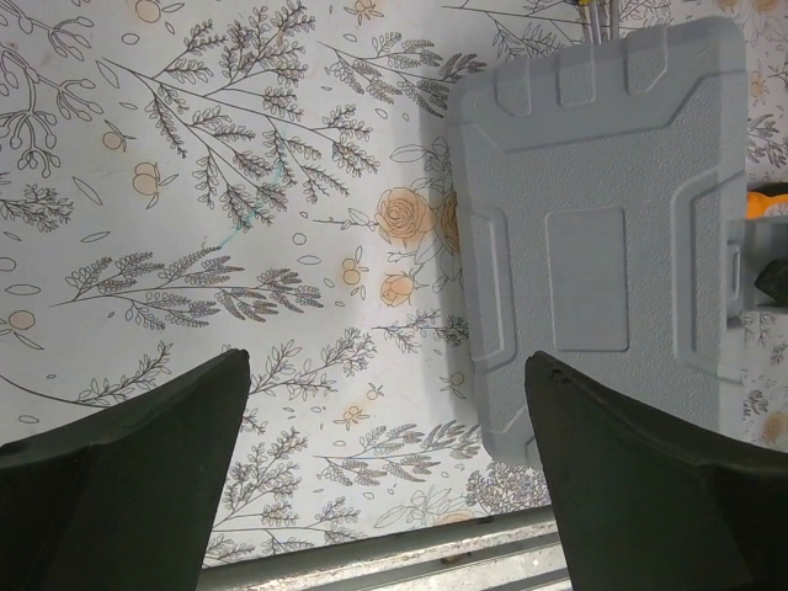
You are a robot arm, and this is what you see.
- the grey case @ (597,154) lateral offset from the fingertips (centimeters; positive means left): -8.7
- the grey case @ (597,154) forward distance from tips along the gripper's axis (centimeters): 9.1
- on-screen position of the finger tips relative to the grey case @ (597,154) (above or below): below
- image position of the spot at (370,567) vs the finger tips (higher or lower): lower
